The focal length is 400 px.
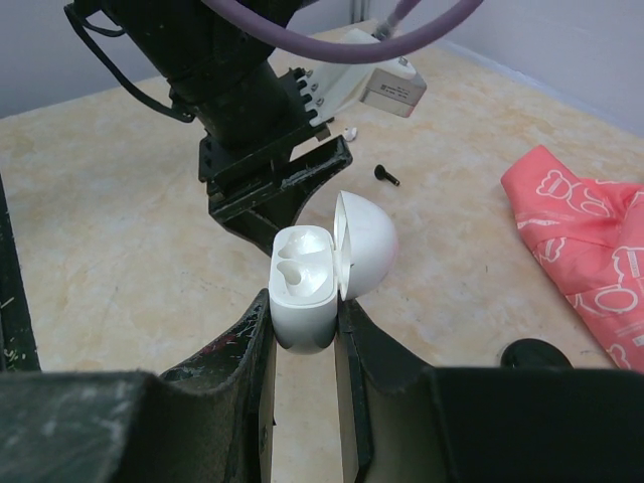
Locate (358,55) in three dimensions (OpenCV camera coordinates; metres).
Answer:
(0.015, -0.078, 0.161)

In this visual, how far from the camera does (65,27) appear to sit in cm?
59.2

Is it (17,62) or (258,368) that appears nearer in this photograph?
(258,368)

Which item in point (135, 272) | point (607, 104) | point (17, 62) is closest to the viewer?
point (135, 272)

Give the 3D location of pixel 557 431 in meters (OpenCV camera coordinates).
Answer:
(0.019, 0.015, 0.031)

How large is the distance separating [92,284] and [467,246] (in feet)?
1.158

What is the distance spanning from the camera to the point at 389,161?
18.75 inches

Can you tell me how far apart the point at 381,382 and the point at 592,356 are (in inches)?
12.49

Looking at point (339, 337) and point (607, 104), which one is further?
point (607, 104)

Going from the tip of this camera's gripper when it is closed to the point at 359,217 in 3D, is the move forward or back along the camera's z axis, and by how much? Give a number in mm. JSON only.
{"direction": "back", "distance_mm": 34}

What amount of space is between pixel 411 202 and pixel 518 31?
1.292 feet

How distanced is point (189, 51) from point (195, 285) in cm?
21.1

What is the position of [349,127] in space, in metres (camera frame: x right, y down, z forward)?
(0.037, -0.158, 0.529)

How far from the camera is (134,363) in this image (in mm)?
303

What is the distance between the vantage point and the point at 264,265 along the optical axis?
369 mm

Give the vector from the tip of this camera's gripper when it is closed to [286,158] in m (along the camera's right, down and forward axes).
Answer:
(-0.020, -0.077, 0.111)

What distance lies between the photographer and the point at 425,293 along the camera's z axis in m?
0.345

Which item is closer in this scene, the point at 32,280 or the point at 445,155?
the point at 32,280

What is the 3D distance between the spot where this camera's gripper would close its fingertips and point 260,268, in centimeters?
22.4

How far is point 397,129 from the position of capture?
1.723 feet

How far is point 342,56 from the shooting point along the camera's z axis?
0.160m

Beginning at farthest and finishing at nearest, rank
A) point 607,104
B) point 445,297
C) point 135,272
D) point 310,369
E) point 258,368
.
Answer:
point 607,104 > point 135,272 > point 445,297 > point 310,369 > point 258,368

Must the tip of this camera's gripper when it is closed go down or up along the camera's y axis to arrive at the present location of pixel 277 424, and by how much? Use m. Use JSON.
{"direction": "down", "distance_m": 0.104}

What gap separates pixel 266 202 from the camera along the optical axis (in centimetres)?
27.5

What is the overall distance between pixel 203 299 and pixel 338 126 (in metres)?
0.305

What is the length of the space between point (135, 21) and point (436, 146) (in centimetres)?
39.0

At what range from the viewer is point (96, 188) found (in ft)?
1.471
